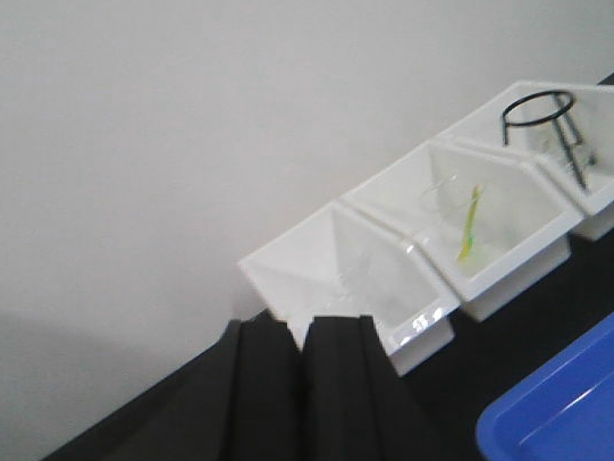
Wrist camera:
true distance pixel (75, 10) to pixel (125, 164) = 7.0 in.
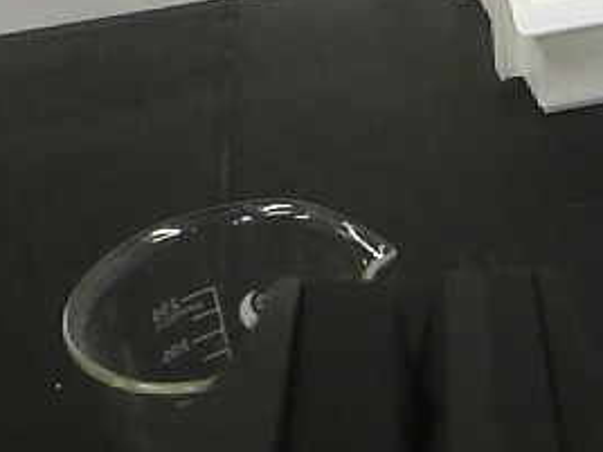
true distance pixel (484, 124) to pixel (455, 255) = 4.4 in.
